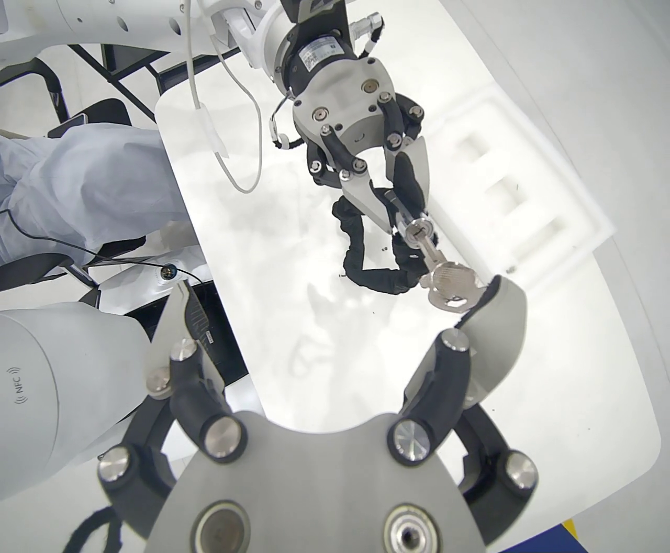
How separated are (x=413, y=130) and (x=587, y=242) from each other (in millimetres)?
380

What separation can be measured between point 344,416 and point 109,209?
1.987ft

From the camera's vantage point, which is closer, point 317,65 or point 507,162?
point 317,65

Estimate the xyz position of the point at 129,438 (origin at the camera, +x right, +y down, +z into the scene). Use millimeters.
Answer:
(-60, 54, 69)

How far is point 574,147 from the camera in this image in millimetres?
977

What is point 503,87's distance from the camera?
3.368 feet

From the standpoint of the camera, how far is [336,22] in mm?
179

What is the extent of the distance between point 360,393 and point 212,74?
2.129 feet

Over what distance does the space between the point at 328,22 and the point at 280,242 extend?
12.04 inches

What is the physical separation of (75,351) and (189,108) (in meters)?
0.451

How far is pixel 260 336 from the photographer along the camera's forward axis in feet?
1.369

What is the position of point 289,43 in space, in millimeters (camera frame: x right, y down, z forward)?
(-31, -165, 185)

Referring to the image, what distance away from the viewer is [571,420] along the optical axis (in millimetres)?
360

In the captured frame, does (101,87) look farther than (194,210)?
Yes

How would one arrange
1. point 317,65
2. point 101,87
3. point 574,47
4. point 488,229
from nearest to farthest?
point 317,65, point 488,229, point 574,47, point 101,87

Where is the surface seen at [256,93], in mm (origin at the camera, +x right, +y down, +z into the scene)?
(-141, -315, 467)

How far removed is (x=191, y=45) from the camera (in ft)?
0.770

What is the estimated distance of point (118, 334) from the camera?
37.1cm

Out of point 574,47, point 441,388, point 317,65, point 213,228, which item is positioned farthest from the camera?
point 574,47

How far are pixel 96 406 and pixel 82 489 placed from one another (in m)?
1.401

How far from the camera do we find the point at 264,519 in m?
0.044

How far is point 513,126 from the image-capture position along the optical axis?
390 mm

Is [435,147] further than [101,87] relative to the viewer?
No
